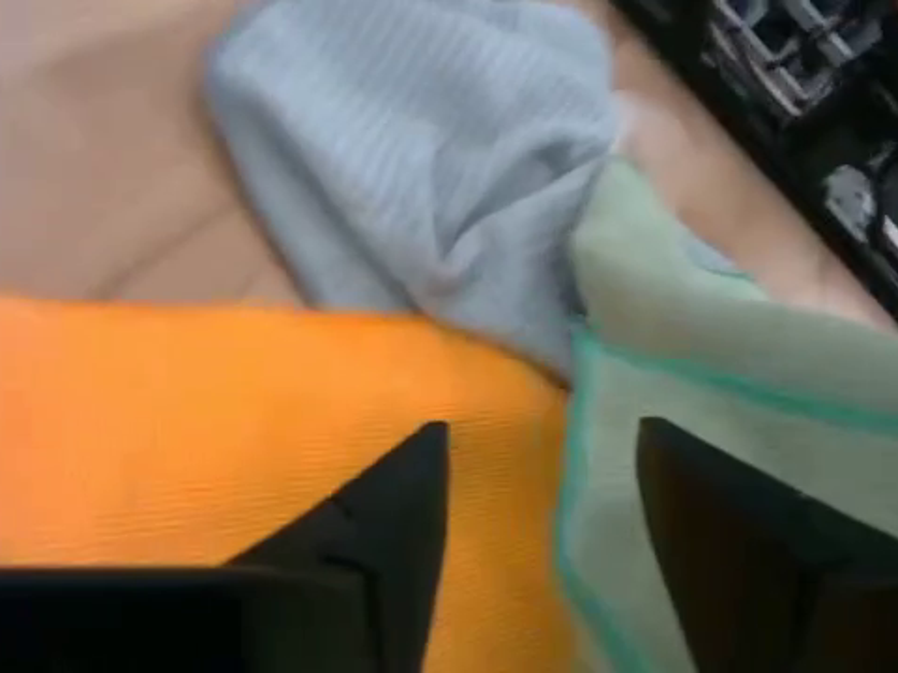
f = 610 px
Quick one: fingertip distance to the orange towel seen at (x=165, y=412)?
101 millimetres
